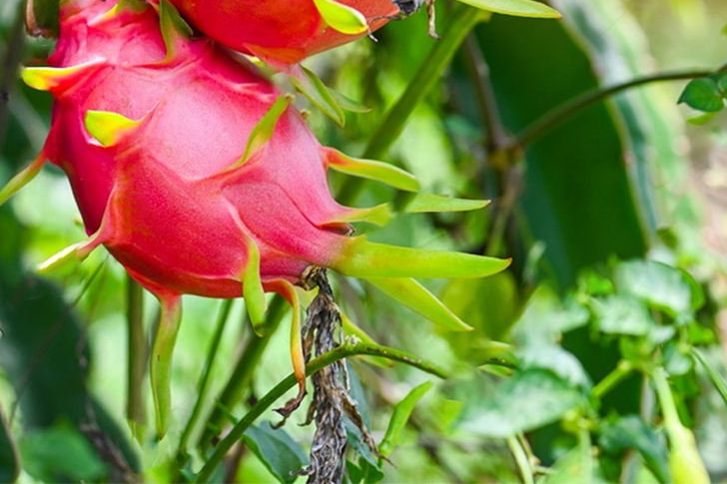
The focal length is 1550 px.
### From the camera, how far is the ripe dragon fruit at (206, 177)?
51.2 centimeters.

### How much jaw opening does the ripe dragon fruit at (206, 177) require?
8.0 centimeters.

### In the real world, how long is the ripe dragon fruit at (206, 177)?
16.6 centimeters.

